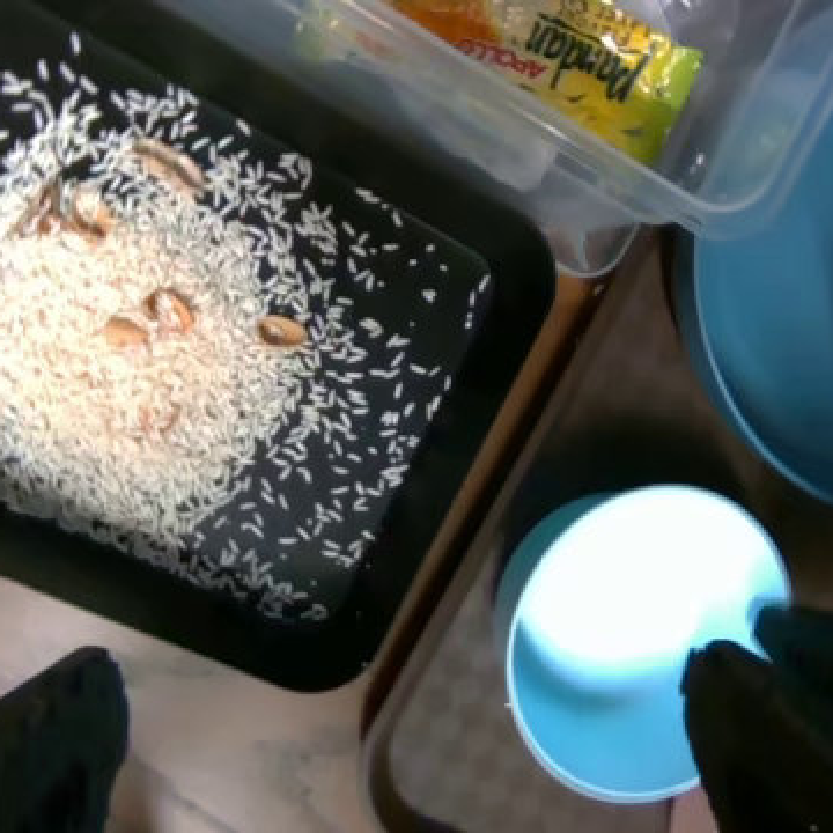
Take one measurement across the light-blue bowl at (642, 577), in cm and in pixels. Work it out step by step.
Real size ≈ 12.4 cm
Edges: (552, 773), (694, 490)
Size in pixels = √((694 − 552)² + (773 − 490)²) = 317 px
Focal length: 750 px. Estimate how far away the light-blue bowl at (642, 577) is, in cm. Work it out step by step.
Distance = focal length × real size / size in pixels = 750 × 12.4 / 317 = 29.3 cm
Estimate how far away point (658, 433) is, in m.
0.326
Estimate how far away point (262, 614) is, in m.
0.299
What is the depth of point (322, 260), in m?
0.291
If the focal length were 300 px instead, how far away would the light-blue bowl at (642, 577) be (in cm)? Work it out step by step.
Distance = focal length × real size / size in pixels = 300 × 12.4 / 317 = 11.7 cm
